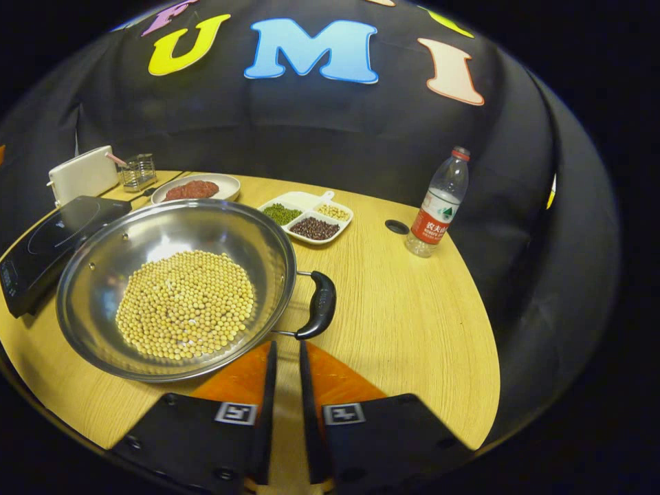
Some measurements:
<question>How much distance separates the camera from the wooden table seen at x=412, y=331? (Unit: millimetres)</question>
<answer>252 millimetres or so.</answer>
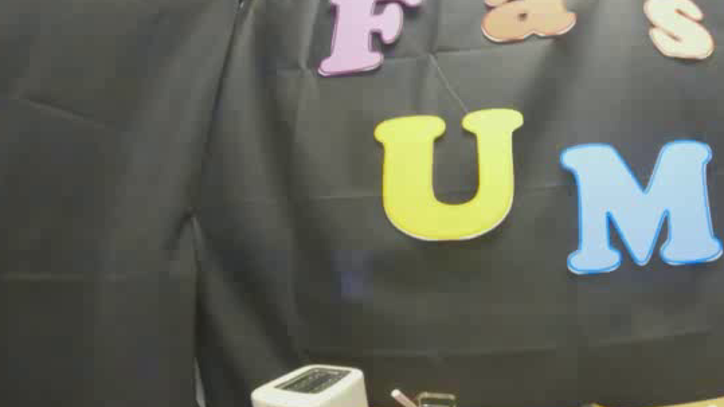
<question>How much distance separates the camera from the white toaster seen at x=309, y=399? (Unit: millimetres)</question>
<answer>626 millimetres or so.</answer>
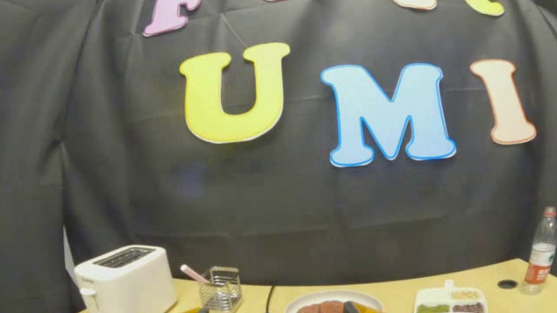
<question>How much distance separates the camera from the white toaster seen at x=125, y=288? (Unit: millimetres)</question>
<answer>443 millimetres or so.</answer>
